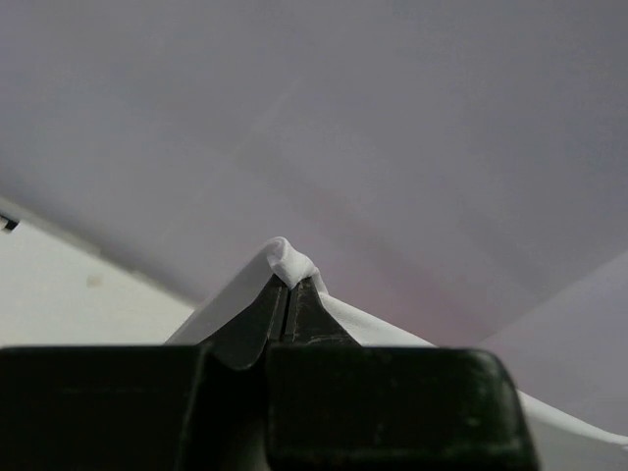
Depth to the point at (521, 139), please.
Approx. 0.666 metres
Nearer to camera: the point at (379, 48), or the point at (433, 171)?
The point at (379, 48)
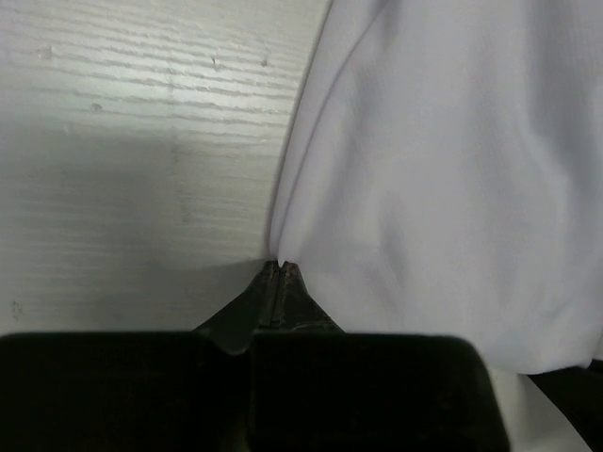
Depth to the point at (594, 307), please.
Approx. 0.197 metres
